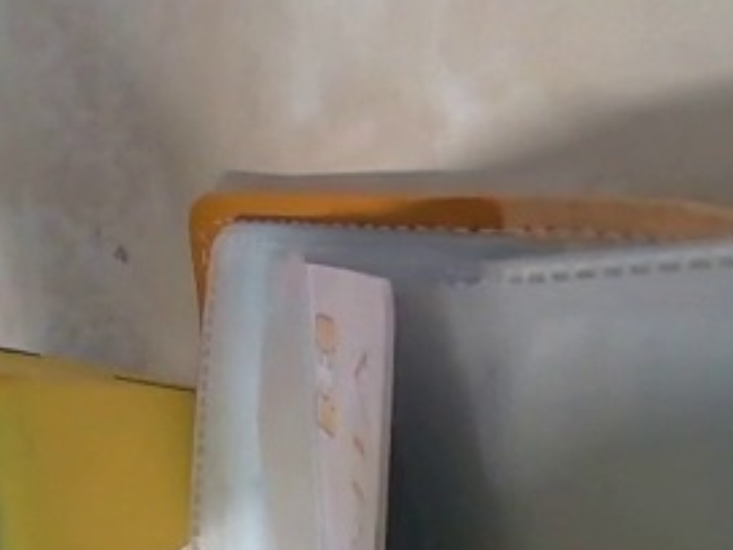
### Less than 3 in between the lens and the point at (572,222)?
no

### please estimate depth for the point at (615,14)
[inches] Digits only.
3.6

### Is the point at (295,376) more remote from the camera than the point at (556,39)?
yes

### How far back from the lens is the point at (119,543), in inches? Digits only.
5.2

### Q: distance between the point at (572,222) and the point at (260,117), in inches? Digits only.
2.2

